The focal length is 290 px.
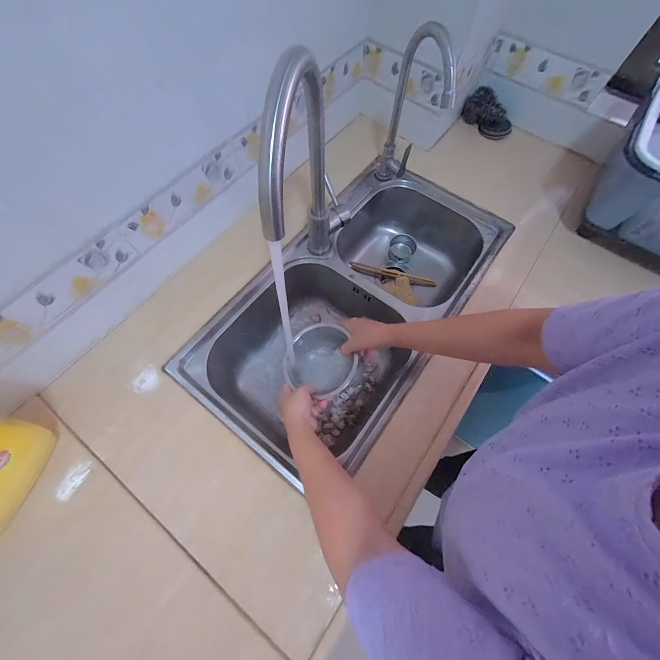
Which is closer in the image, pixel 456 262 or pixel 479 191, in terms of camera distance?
pixel 456 262

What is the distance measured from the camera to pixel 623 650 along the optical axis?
130 mm

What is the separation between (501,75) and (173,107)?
0.894 m

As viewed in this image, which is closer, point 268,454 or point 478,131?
point 268,454

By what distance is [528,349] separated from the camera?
1.237ft

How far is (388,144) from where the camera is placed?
0.635m

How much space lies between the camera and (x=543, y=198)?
0.784m

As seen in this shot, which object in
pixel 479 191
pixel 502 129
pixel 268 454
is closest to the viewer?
pixel 268 454

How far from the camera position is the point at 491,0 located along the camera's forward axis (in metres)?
0.565

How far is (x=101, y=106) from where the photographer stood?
811mm

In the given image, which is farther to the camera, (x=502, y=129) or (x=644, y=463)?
(x=502, y=129)

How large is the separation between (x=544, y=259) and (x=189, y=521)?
2.819ft

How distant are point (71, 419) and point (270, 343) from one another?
37.8cm

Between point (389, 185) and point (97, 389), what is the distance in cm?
74.1

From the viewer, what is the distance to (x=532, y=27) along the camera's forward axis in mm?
597

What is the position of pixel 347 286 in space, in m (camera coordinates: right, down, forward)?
(0.038, -0.095, 0.633)

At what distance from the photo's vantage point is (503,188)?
791 millimetres

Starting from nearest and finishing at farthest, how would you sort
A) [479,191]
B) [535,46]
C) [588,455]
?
[588,455]
[535,46]
[479,191]

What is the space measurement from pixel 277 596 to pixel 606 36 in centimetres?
117.5

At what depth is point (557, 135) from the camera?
0.720 m

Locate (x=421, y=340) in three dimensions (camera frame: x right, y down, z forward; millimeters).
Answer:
(145, 16, 455)

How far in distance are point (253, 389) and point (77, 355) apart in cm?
32.6

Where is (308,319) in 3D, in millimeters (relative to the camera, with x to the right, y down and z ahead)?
(-56, -28, 736)
